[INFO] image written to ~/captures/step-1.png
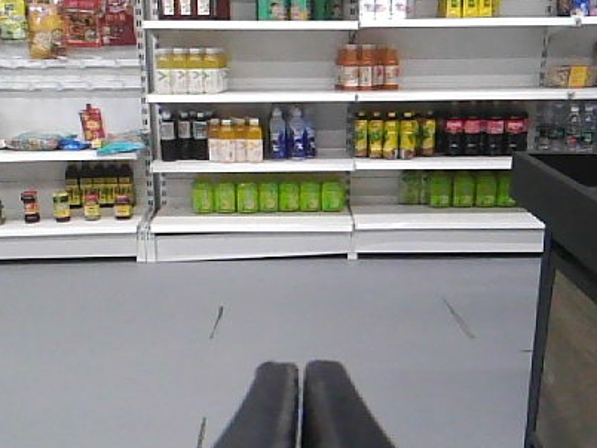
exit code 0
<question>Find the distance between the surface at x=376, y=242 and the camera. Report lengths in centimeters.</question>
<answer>Roughly 320 centimetres.</answer>
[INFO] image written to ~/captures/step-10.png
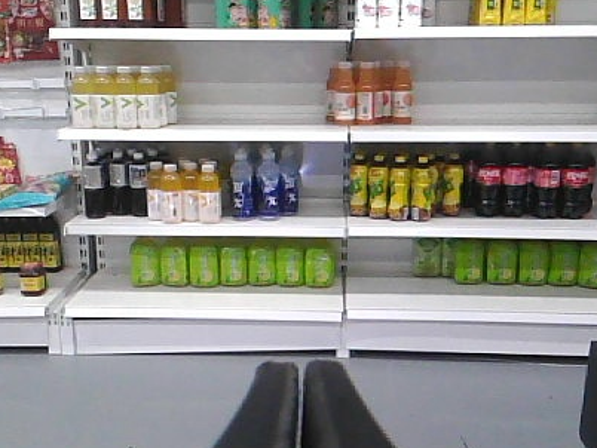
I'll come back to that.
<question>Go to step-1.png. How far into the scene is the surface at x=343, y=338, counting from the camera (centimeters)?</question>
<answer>Depth: 242 centimetres.</answer>
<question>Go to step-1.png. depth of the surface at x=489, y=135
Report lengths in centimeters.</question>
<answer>Roughly 325 centimetres.</answer>
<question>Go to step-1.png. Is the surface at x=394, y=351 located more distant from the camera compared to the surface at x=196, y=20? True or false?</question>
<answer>False.</answer>
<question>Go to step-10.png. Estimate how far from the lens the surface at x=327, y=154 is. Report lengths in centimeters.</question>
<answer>I'd estimate 257 centimetres.</answer>
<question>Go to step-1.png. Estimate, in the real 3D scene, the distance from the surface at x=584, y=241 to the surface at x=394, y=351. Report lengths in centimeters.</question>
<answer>I get 118 centimetres.</answer>
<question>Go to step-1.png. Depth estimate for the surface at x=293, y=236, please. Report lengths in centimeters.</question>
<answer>Close to 318 centimetres.</answer>
